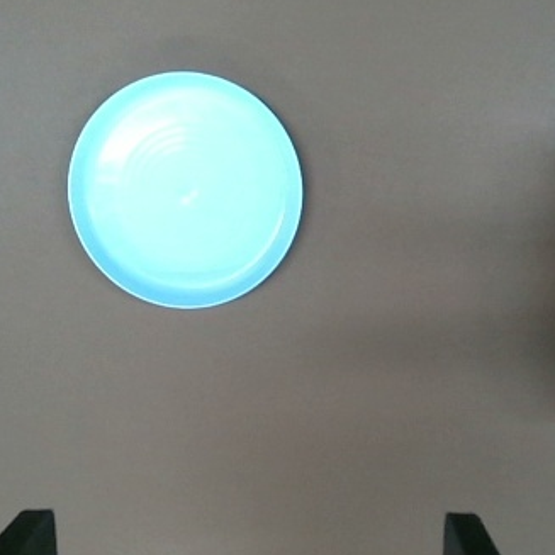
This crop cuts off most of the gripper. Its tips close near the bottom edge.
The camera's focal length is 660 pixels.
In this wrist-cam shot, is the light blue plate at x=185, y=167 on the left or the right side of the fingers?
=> left
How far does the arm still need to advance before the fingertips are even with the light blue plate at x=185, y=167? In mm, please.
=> about 377 millimetres
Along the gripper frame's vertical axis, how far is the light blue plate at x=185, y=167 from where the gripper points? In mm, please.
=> up 137 millimetres
